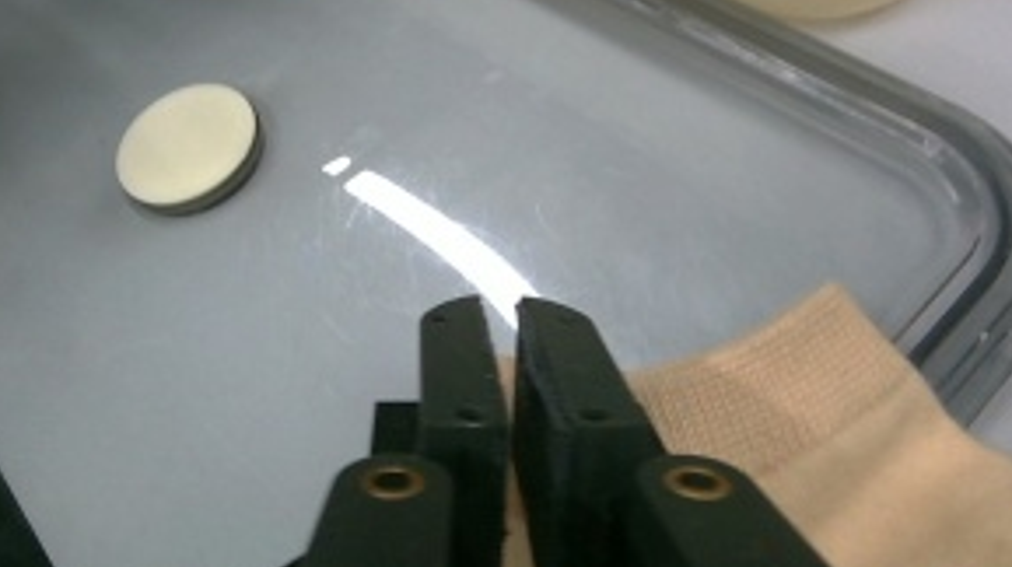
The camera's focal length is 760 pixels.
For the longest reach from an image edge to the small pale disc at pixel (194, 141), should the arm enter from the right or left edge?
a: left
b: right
b: right
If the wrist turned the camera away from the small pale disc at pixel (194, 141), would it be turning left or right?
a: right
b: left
a: right
